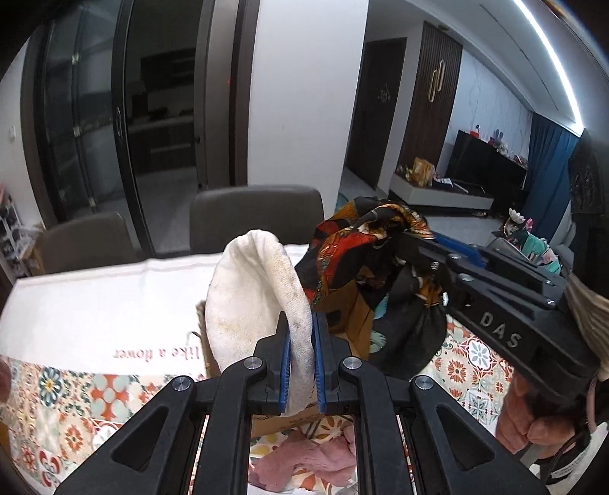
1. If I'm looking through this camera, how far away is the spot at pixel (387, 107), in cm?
about 228.2 cm
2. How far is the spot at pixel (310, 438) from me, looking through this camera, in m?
about 0.263 m
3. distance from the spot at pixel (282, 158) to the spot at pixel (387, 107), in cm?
about 200.8 cm
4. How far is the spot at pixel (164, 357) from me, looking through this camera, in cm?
about 32.5 cm
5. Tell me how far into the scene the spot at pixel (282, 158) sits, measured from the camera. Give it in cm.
about 123.6 cm
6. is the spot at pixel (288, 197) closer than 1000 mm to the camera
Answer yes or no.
yes
